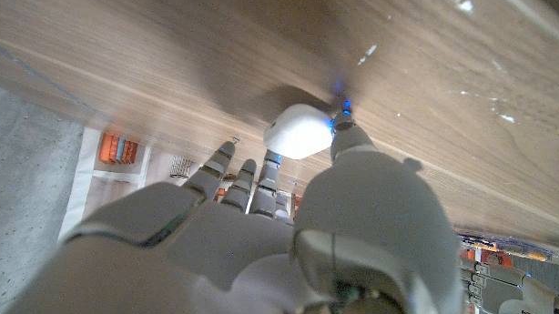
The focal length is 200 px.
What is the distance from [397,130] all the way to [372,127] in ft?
0.05

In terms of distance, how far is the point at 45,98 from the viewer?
412mm

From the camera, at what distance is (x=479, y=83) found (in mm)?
82

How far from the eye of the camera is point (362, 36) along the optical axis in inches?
3.18

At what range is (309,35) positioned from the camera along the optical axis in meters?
0.09

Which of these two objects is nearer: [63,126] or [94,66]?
[94,66]

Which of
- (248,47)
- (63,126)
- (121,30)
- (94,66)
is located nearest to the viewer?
(248,47)

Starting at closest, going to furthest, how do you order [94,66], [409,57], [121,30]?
[409,57] → [121,30] → [94,66]

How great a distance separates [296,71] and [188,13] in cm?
5.7

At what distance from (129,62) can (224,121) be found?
0.284 ft

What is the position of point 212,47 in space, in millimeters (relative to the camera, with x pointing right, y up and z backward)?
(-37, 56, -115)

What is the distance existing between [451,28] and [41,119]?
0.85 metres

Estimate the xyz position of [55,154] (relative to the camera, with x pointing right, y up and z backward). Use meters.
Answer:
(-0.664, 0.006, -0.609)

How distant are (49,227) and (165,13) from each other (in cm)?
90.7

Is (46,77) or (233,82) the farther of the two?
(46,77)

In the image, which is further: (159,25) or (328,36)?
(159,25)

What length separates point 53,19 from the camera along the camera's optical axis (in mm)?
141

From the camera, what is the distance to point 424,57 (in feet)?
0.26

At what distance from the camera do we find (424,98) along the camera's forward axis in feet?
0.33

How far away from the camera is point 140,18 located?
0.369 ft

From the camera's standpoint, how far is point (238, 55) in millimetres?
114

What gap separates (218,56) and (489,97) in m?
0.13

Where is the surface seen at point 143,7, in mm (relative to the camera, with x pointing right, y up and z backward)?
(-68, 68, -105)
